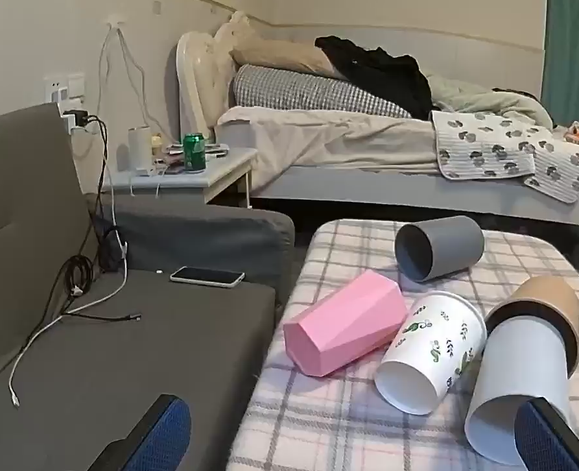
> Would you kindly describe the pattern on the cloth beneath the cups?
The cloth has a plaid pattern of crossing stripes.
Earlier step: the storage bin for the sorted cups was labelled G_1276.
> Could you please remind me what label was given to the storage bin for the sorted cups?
G_1276
> How far away does the nightstand @ column 220, row 169 sit from the point where this was shot? A rough figure will do. Tell me briefly.
I'd say 1223mm.
> Along the viewing direction, how far away is the plain white cup @ column 519, row 385? A rough figure will do. Tell me briefly.
The depth is 199mm.
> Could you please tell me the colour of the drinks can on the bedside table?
The drinks can is green.
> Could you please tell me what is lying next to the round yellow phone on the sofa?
The phone on the sofa is actually rectangular with a dark screen, and some cables lie near it.
